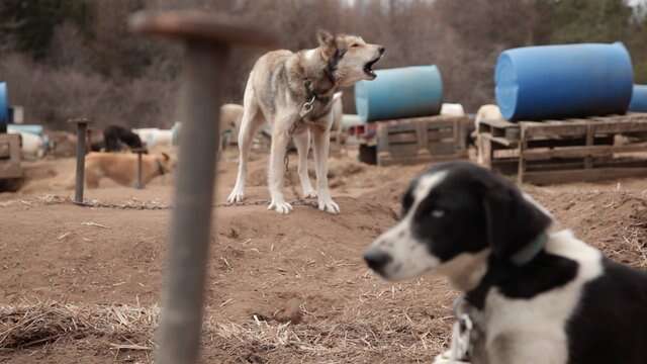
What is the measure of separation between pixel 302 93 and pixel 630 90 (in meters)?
7.04

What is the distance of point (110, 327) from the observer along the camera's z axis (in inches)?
154

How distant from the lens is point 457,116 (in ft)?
53.5

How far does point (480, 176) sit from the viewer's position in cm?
234

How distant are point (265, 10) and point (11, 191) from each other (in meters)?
18.8

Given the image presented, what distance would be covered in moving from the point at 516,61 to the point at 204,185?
39.3ft

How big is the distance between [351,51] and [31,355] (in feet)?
15.7

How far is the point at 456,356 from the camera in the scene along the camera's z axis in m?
2.46

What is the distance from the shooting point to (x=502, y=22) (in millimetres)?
38500

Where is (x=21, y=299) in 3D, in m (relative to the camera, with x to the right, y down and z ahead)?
(-2.03, 0.79, 5.25)

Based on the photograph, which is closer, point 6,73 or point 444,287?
point 444,287

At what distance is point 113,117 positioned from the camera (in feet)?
109

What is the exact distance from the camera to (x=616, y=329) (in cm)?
229

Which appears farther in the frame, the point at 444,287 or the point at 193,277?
the point at 444,287

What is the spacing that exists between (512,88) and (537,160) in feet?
3.98

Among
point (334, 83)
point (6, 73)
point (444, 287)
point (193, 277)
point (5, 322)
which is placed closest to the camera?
point (193, 277)

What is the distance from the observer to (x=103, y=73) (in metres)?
36.1

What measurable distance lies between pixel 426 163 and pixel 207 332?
12.3 meters

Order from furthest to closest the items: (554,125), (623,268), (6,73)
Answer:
(6,73) > (554,125) > (623,268)

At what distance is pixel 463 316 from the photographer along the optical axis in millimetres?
2379

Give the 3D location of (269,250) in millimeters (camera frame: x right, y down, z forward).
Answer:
(-453, 572, 6551)

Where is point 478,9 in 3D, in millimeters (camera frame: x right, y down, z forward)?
(7785, -8647, 39219)

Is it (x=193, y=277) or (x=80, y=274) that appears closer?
(x=193, y=277)
